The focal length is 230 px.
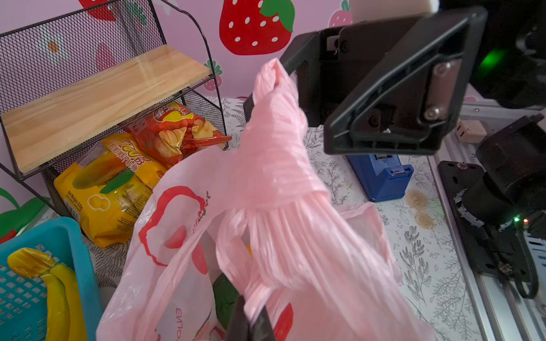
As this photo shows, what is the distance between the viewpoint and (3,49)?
13.43 inches

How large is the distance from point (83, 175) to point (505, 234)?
2.132 feet

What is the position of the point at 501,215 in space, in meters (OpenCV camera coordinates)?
(0.324, 0.061, 0.360)

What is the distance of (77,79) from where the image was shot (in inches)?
18.33

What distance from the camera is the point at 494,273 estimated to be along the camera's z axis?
0.34 meters

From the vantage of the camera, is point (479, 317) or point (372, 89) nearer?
point (372, 89)

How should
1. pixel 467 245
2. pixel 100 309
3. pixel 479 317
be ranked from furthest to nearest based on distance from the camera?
1. pixel 467 245
2. pixel 479 317
3. pixel 100 309

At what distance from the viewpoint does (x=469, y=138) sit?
496 millimetres

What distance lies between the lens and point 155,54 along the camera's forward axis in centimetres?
41.6

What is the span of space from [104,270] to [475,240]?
0.57 metres

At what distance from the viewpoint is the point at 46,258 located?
0.834 feet

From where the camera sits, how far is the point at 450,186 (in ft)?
1.39

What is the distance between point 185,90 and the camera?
357mm

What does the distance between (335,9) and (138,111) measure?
438 mm

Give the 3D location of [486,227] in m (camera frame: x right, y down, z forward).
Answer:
(0.320, 0.081, 0.378)

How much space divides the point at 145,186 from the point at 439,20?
370 mm

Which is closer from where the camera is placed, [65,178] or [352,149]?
[352,149]

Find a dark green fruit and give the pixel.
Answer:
(225, 299)
